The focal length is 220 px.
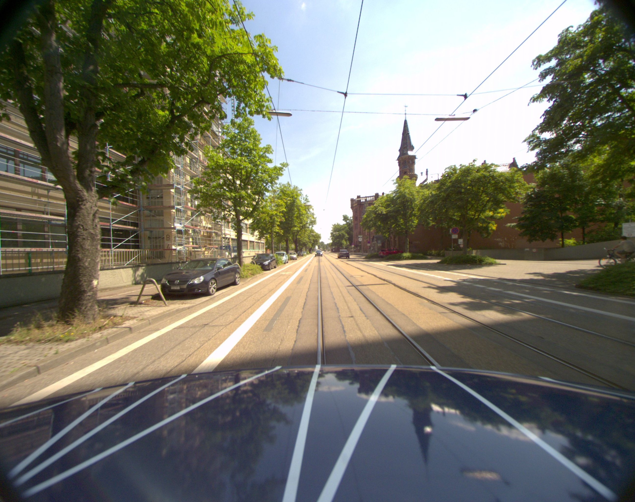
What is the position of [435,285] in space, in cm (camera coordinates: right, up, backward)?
(499, -136, -950)

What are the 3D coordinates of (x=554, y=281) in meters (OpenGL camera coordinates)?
(10.05, -1.20, -9.52)

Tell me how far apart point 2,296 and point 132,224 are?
18.2m

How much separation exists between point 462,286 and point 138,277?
48.6ft

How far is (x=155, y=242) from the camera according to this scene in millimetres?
22436

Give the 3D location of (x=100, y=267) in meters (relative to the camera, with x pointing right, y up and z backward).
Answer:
(-17.82, -1.11, -18.22)

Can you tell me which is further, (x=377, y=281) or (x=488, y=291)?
(x=377, y=281)

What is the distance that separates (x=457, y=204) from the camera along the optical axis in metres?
17.1

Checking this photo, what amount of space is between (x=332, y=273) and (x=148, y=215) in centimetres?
2012

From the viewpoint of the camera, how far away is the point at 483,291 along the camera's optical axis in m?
7.98

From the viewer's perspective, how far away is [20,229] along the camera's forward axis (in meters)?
13.6

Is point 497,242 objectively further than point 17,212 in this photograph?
Yes

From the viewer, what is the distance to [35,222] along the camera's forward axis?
13.9m

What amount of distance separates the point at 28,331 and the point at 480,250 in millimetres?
40464

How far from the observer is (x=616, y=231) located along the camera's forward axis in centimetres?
1982

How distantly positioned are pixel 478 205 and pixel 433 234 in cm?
2314

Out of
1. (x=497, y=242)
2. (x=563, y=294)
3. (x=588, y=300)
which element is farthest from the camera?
(x=497, y=242)

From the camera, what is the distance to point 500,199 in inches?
693

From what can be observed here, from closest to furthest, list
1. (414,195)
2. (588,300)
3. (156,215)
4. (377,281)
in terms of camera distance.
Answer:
1. (588,300)
2. (377,281)
3. (156,215)
4. (414,195)

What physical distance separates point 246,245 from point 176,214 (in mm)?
33865

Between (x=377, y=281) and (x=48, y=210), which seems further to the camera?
(x=48, y=210)

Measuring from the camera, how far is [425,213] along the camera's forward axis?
21.7 m

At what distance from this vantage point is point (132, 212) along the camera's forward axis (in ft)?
70.6
